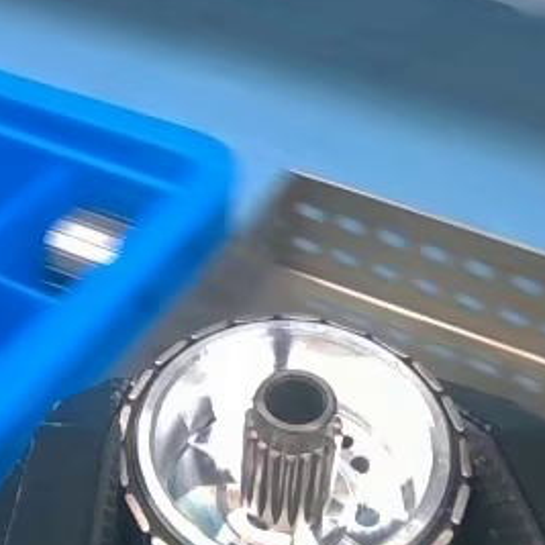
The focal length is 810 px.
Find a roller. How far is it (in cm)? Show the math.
Position in the image: (290, 497)
Opposite edges: (124, 510), (467, 495)
Apparent size = √((467 − 124)² + (510 − 495)²) = 343 px
Real size ≈ 3.3 cm
Depth = focal length × real size ÷ apparent size = 810 × 3.3 ÷ 343 = 7.8 cm
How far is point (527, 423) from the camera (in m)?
0.080
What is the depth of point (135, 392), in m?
0.086
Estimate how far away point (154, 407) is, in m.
0.084
